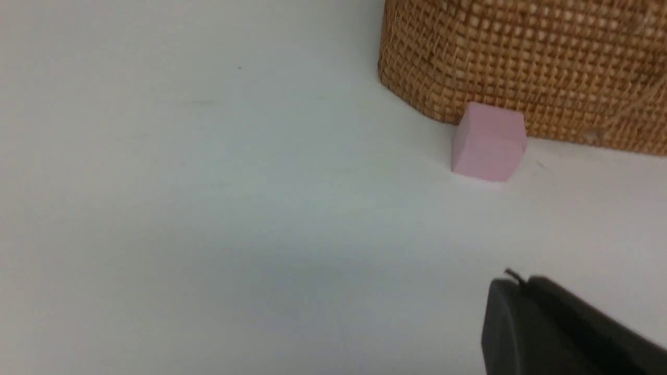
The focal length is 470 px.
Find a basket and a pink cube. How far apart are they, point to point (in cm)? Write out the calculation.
Basket: pixel (559, 60), depth ≈ 28.7 cm
Pink cube: pixel (490, 145), depth ≈ 29.0 cm
Offset in the image plane ≈ 6.5 cm
Depth offset = 29.0 - 28.7 = 0.3 cm
Distance = √(offset in the image plane² + depth offset²) = √(6.5² + 0.3²) = 6.5 cm
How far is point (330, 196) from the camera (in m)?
0.292
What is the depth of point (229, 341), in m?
0.218
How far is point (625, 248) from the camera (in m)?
0.302
